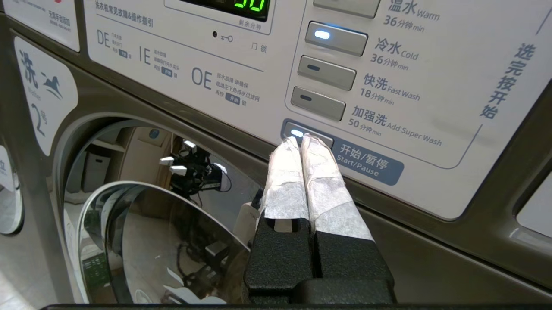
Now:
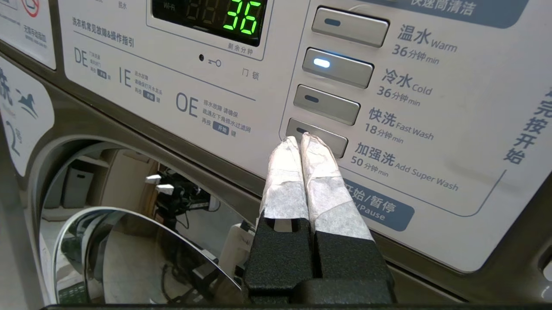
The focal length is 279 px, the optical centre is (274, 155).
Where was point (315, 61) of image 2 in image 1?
[317, 33]
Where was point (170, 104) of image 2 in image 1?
[187, 78]
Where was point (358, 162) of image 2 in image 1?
[354, 123]
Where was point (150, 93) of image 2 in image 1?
[168, 69]
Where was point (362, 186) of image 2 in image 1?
[359, 146]
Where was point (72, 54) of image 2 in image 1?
[95, 36]
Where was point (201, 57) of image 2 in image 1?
[214, 33]
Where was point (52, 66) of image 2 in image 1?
[76, 48]
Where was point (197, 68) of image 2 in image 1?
[211, 44]
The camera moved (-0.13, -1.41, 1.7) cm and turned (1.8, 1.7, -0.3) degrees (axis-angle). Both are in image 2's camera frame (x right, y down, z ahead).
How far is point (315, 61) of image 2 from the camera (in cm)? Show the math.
Same point in image 1: (317, 33)
Lens distortion: small
With the camera's turn undone = (317, 33) rotated by (-1.8, -1.7, 0.3) degrees = (309, 44)
Shift in y = 44 - 61 = -17 px
Pixels from centre = 44 - 155 = -111 px
Depth = (focal length * move down - pixels from centre * move ahead) / shift = (279 * (-1.41) - (-111) * 1.7) / (-17) = (-393.39 - (-188.7)) / (-17) = -204.69 / (-17) = 12.0 cm
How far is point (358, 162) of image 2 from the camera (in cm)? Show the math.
Same point in image 1: (354, 123)
Lens distortion: small
With the camera's turn undone = (354, 123) rotated by (-1.8, -1.7, 0.3) degrees = (345, 132)
Shift in y = 132 - 162 = -30 px
Pixels from centre = 132 - 155 = -23 px
Depth = (focal length * move down - pixels from centre * move ahead) / shift = (279 * (-1.41) - (-23) * 1.7) / (-30) = (-393.39 - (-39.1)) / (-30) = -354.29 / (-30) = 11.8 cm
